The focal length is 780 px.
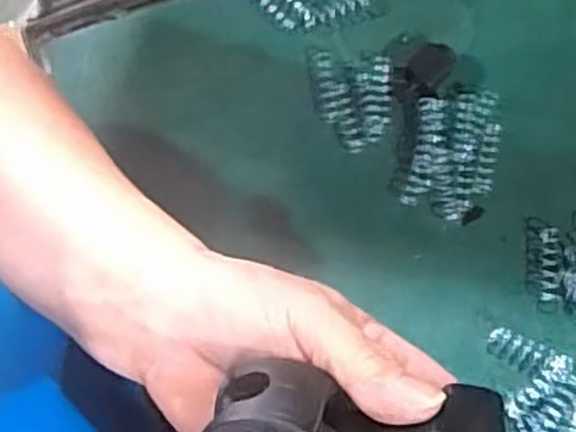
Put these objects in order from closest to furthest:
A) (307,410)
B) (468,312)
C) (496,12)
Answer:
(307,410), (468,312), (496,12)

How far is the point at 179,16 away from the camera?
0.457 m

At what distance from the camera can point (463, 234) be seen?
0.412 m

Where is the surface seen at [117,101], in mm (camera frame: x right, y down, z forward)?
(-94, -63, 448)

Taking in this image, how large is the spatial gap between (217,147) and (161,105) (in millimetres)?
41

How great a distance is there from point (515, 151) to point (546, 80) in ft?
0.151

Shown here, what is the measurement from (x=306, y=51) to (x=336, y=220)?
9.9cm

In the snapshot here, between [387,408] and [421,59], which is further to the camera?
[421,59]

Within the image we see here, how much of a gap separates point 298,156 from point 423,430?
0.212 meters

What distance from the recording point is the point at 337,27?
442 mm

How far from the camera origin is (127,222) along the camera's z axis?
31.7 cm

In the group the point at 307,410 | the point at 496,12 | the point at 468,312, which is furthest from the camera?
the point at 496,12

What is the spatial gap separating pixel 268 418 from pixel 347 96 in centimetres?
23.1

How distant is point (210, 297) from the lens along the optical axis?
28.9 centimetres

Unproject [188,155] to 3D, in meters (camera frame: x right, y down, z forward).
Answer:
(-0.054, -0.033, 0.436)

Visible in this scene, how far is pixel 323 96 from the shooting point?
43.6 cm

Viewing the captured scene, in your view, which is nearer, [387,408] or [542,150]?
[387,408]

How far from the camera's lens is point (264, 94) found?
17.40 inches

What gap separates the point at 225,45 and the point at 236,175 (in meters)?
0.077

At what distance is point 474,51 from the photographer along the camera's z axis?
1.429 ft

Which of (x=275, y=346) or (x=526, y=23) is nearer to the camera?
(x=275, y=346)

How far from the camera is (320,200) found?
422mm

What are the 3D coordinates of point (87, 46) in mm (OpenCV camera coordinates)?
(-113, -95, 459)
